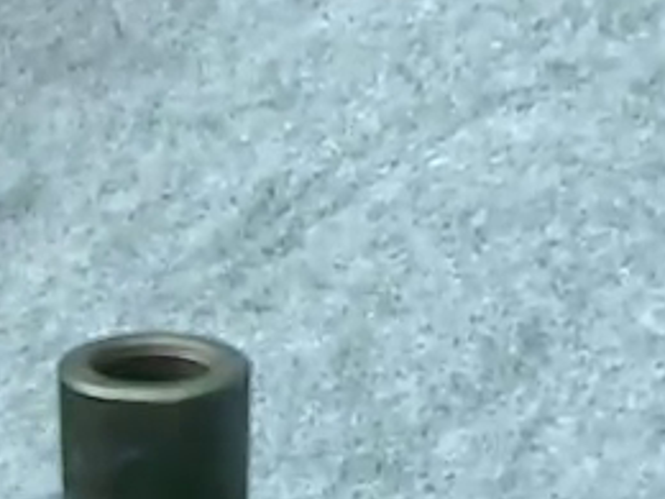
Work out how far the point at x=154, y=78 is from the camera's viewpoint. 0.221 m
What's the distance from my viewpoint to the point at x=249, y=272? 0.201 m
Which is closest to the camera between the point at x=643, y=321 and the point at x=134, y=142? the point at x=643, y=321
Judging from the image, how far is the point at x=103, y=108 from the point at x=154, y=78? 0.011 m
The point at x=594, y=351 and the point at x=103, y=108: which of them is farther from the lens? the point at x=103, y=108
